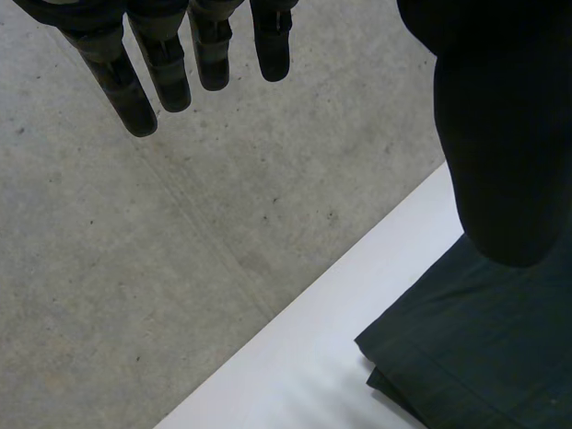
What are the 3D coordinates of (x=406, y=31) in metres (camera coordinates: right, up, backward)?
(0.280, 0.425, -0.838)

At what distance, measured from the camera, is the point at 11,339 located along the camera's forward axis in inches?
20.11

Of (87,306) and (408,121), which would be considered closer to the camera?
(87,306)

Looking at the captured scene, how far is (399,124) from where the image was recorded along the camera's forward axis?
2.618 ft

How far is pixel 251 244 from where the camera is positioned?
25.67 inches

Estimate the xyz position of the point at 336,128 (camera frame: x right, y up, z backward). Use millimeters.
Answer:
(103, 176, -741)

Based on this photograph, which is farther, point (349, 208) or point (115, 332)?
point (349, 208)

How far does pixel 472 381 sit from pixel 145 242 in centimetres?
49.7

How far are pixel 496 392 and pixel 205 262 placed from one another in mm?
470

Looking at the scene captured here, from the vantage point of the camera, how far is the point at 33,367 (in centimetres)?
51.6

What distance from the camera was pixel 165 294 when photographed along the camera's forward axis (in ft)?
1.94

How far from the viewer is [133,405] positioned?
0.56 meters

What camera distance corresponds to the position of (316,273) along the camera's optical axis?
2.258ft

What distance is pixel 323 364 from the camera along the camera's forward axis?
1.323ft

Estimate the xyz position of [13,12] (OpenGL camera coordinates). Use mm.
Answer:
(-426, 316, -560)

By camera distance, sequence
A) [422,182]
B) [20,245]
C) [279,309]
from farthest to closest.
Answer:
1. [422,182]
2. [279,309]
3. [20,245]

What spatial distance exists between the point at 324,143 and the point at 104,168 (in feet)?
1.33

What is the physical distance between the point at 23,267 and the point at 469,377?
23.06 inches

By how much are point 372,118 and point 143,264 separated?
541 mm

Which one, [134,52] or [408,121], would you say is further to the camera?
[408,121]

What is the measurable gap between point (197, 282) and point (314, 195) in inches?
10.71

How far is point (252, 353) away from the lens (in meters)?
0.57

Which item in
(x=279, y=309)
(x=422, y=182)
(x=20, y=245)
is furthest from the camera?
(x=422, y=182)
